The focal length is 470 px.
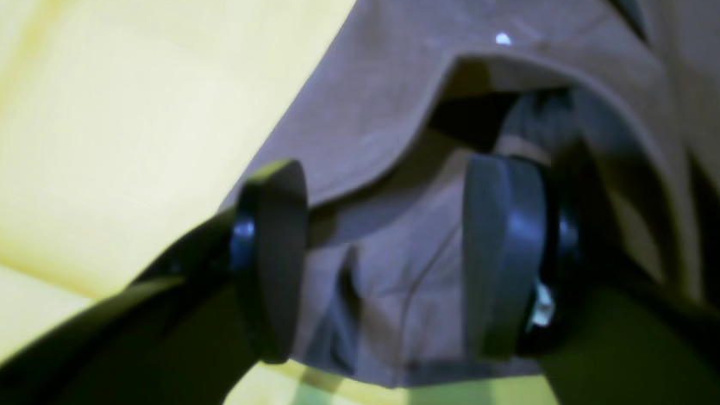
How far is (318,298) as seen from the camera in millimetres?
179

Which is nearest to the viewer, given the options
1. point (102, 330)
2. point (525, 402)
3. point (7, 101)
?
point (102, 330)

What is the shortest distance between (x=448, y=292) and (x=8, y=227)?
0.620 feet

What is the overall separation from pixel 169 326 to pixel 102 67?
0.205 metres

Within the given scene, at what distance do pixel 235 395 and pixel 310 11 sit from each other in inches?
7.13

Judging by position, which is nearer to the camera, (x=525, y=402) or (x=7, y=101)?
(x=525, y=402)

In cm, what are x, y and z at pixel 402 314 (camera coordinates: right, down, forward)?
(1.6, 4.2, 17.2)

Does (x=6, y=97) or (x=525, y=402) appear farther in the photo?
(x=6, y=97)

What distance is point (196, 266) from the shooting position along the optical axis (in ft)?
0.267

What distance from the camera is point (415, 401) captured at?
6.70 inches

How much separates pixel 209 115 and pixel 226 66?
2.7 cm

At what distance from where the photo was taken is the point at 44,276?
0.663 feet

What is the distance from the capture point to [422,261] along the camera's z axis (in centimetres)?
17.3

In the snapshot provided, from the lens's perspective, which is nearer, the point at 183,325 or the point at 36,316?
the point at 183,325

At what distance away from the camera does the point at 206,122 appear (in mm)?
221

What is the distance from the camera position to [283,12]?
242 mm

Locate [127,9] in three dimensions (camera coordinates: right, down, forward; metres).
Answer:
(-0.115, -0.096, 0.246)

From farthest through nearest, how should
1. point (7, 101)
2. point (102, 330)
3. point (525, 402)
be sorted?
1. point (7, 101)
2. point (525, 402)
3. point (102, 330)

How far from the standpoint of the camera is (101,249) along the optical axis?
0.669ft

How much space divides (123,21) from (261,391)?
191 millimetres

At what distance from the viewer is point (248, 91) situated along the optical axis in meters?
0.226

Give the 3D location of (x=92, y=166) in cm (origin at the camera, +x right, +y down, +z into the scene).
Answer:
(-11.8, -1.5, 21.7)

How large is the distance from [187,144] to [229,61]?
0.046m
